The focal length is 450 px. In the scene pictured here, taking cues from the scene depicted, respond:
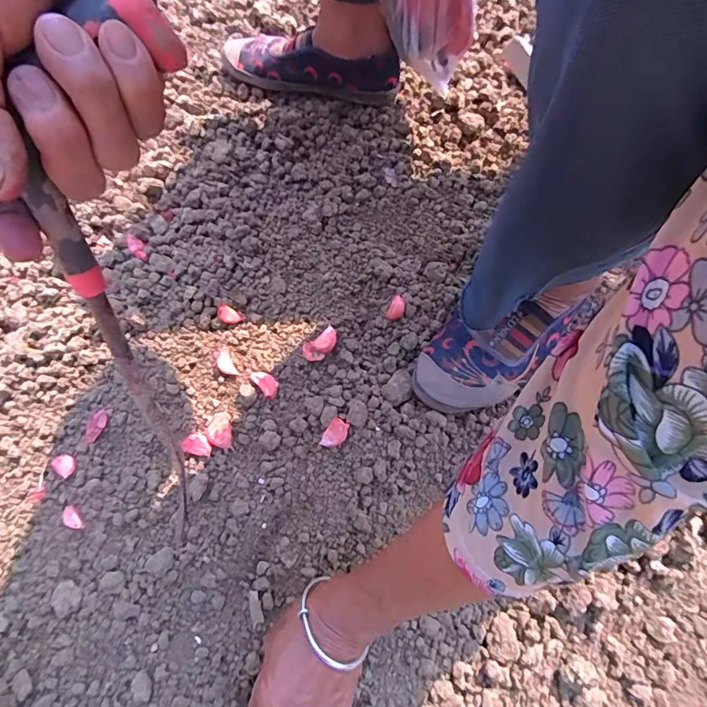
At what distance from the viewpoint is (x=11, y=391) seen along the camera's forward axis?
1.461 feet

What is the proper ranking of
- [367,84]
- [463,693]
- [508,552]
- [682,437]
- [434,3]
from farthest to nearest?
[367,84] > [434,3] > [463,693] > [508,552] > [682,437]

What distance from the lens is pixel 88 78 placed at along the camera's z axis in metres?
0.163

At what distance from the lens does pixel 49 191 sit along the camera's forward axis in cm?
19.5

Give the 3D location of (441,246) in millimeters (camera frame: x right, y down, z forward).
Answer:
(105, -127, 541)

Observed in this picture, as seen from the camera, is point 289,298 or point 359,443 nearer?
point 359,443

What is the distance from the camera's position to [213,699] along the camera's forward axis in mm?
376

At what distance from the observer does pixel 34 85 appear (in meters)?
0.163

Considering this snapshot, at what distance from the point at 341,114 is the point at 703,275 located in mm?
565

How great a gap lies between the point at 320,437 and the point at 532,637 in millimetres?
256

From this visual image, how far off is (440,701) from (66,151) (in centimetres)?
45.7

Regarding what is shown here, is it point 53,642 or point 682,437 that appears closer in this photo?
point 682,437

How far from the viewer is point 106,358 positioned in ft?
1.543

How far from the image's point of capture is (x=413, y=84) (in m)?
0.626

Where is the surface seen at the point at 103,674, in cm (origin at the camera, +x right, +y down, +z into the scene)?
(-21.3, 27.2, 38.5)

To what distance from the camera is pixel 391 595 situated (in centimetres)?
28.9

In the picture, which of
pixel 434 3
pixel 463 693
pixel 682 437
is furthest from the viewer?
pixel 434 3

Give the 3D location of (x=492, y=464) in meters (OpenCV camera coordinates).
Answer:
(0.070, 0.056, 0.230)

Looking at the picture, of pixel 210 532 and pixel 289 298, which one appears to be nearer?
pixel 210 532

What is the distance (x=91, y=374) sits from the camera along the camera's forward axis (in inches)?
18.36

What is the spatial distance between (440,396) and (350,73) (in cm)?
41.1

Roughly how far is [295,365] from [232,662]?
0.269 meters

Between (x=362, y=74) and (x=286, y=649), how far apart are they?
0.606m
